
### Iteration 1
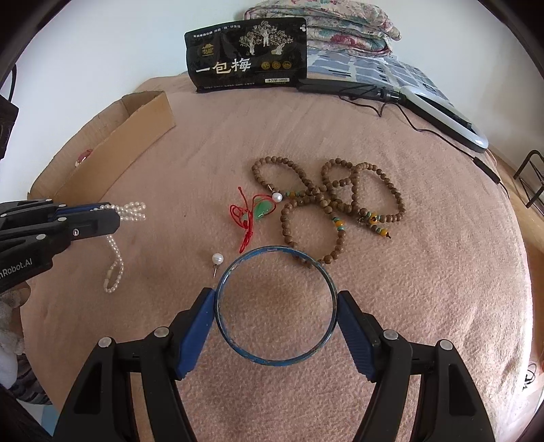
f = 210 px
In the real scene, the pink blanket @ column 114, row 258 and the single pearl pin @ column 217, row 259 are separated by four inches, point to point.
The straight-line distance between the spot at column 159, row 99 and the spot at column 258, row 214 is nine inches.
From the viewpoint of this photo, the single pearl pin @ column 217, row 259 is six inches away.

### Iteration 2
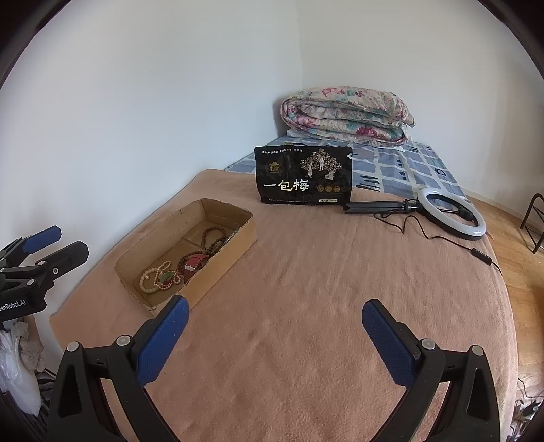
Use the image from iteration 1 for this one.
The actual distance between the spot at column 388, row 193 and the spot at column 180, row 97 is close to seventeen inches.
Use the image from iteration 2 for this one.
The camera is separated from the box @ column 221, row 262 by thirteen inches.
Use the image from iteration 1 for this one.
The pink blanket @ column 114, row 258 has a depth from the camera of six inches.
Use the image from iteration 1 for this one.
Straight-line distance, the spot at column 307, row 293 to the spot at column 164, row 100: twelve inches.
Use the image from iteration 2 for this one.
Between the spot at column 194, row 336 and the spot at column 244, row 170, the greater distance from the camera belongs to the spot at column 244, row 170.
